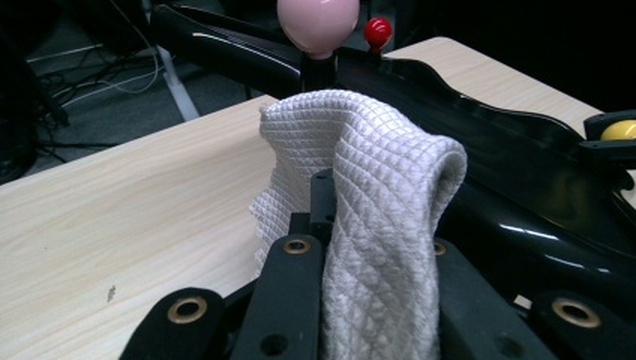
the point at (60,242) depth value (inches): 14
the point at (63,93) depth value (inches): 65
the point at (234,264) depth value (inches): 13
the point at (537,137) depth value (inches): 11
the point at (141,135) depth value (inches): 56
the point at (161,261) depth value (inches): 13
